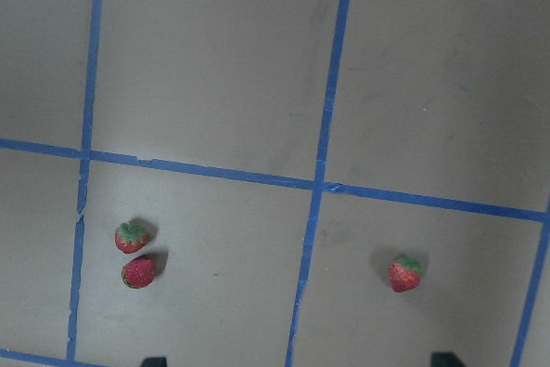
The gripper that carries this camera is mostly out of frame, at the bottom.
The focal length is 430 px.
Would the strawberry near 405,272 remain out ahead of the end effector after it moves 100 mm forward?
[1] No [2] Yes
[2] Yes
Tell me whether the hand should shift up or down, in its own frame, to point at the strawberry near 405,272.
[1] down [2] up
[1] down
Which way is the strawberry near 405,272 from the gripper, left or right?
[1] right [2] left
[1] right
